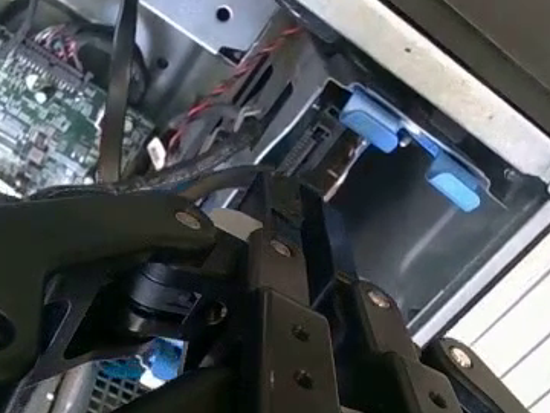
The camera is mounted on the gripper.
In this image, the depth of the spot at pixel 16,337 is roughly 2.7 in.
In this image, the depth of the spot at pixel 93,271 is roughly 3.6 in.
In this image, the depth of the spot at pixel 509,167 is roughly 6.6 in.
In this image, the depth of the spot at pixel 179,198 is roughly 4.5 in.
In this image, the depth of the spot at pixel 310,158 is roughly 6.9 in.
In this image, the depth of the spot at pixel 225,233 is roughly 4.7 in.
